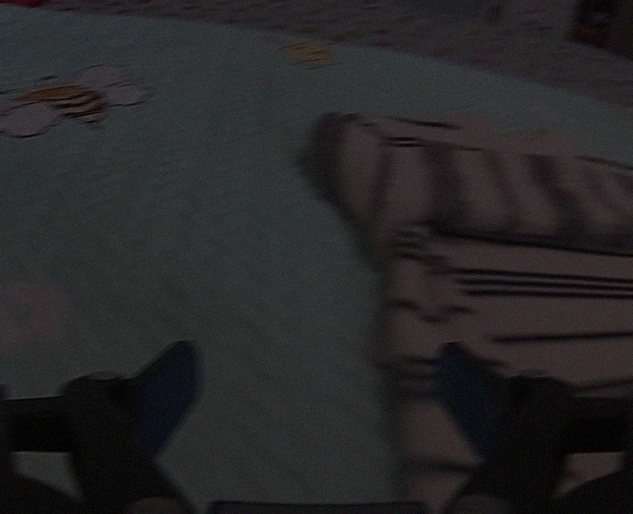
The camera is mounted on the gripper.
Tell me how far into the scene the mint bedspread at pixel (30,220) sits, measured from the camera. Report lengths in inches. 10.9
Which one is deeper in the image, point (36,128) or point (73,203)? point (36,128)
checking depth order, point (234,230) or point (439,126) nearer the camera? point (234,230)
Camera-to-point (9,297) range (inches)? 9.0
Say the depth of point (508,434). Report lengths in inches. 3.1
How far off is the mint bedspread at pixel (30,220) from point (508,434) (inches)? 11.0
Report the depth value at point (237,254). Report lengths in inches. 11.6
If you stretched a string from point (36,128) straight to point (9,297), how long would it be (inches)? 7.3
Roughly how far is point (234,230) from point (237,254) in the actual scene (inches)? 0.9
